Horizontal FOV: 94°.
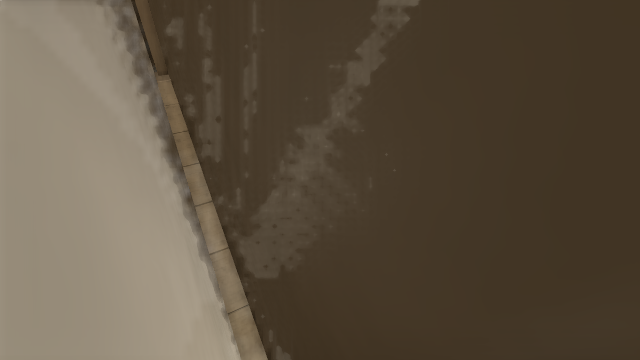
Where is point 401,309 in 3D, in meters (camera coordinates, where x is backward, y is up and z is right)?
(-0.205, -0.089, 0.056)

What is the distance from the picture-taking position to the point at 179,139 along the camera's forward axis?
2635 mm

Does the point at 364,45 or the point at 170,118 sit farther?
the point at 170,118

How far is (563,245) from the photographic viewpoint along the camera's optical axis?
9.9cm

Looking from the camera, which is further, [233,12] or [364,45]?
[233,12]

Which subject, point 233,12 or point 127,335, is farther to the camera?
point 233,12

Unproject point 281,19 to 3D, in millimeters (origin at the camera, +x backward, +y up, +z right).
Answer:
(-248, 133, -32)

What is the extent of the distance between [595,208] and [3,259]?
13.5cm

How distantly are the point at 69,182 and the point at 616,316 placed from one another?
0.159m

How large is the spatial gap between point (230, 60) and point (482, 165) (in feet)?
1.401

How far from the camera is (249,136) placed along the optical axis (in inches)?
19.00

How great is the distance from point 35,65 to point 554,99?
0.144m

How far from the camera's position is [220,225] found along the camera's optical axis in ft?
7.082

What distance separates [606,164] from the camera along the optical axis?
0.273ft

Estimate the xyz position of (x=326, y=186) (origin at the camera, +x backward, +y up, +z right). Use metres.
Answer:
(-0.261, -0.006, 0.006)

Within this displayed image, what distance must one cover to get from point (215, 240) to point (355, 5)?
2.124m

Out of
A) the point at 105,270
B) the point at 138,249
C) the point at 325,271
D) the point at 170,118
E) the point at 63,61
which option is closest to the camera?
the point at 105,270

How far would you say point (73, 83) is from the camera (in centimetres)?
10.5

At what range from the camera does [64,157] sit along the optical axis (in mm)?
77

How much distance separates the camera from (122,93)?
0.731 feet

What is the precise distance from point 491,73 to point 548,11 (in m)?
0.023

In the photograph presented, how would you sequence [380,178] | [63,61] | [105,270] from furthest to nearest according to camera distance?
[380,178]
[63,61]
[105,270]

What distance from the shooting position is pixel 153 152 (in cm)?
32.0
